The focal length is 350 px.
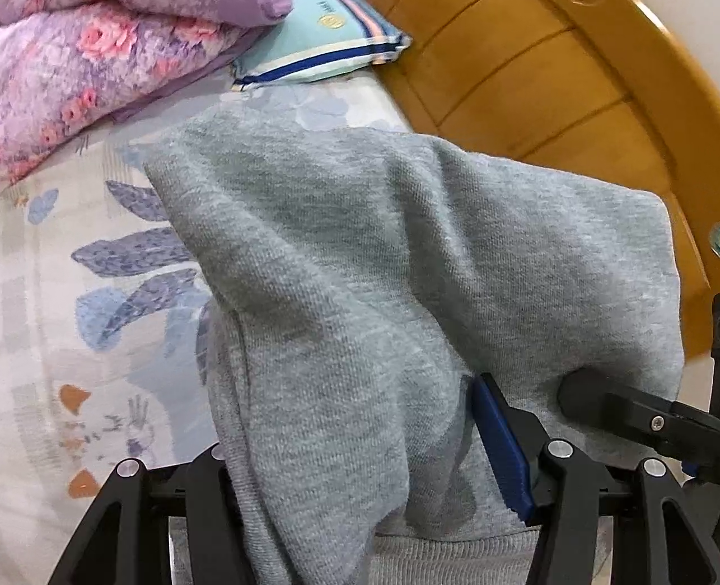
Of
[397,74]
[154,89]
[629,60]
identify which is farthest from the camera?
[397,74]

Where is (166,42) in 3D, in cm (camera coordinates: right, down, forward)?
(-34.1, -41.9, 39.3)

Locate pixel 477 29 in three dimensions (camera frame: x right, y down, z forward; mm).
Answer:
(220, -529, 508)

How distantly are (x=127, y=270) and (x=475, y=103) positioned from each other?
671mm

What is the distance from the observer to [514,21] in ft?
1.47

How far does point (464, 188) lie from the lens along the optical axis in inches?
4.14

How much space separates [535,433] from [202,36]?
0.70m

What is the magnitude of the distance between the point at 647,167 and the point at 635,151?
0.03m

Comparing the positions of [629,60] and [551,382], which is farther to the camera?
[629,60]

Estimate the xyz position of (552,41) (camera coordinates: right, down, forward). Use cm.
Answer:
(33.1, -45.6, 41.7)

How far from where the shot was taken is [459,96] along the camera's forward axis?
59.5cm

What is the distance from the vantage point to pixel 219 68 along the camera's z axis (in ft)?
1.87

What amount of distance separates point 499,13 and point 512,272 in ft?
2.24

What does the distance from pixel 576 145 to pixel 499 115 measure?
161mm

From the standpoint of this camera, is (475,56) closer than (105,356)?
No

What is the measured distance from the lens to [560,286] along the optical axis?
0.10 metres

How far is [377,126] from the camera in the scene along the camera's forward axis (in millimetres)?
683

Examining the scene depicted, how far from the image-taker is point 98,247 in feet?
1.29

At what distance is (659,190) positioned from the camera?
371mm

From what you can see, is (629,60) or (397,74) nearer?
(629,60)

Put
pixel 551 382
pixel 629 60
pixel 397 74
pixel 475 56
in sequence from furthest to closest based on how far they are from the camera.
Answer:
pixel 397 74, pixel 475 56, pixel 629 60, pixel 551 382

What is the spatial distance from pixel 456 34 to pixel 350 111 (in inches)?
11.27

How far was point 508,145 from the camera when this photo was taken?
0.55m
